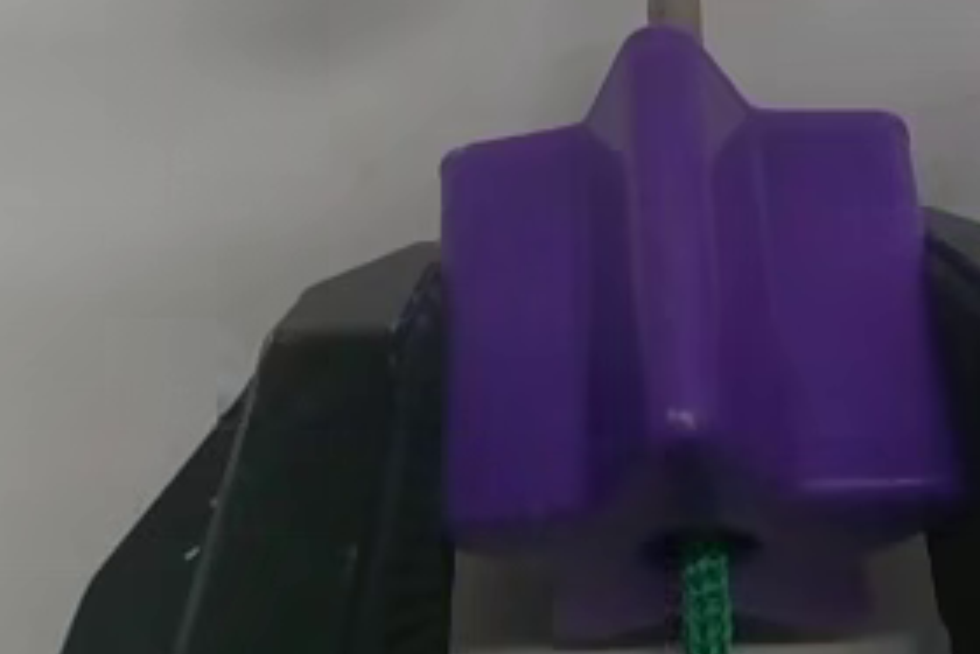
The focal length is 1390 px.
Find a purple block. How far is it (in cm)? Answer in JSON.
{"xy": [680, 271], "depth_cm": 7.8}
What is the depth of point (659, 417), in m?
0.072
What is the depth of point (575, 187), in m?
0.090
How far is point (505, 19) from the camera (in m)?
0.136
